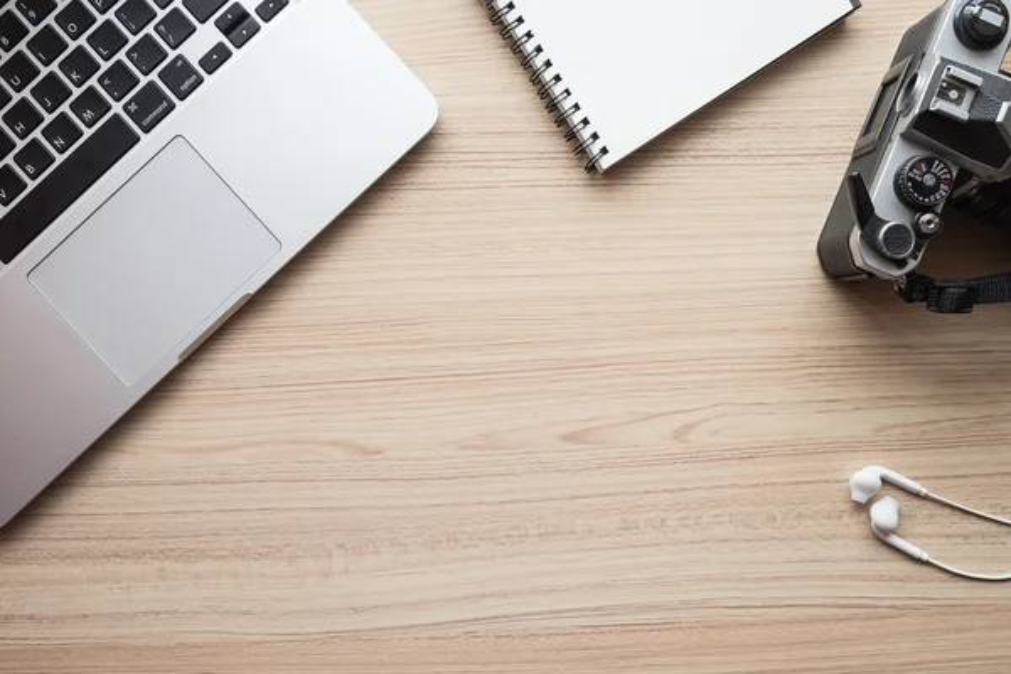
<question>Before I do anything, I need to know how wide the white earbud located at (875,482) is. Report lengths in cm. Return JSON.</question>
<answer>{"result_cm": 1.5}</answer>
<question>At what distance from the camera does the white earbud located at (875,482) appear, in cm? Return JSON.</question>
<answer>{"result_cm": 81.9}</answer>
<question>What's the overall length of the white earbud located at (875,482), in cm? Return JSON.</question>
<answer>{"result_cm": 3.5}</answer>
